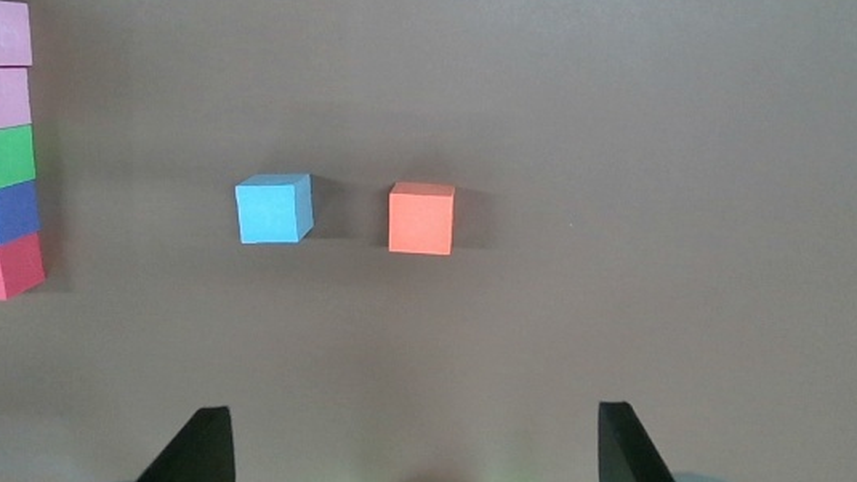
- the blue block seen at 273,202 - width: 7.3 centimeters
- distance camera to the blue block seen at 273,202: 61.0 centimeters
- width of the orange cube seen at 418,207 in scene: 6.2 centimeters
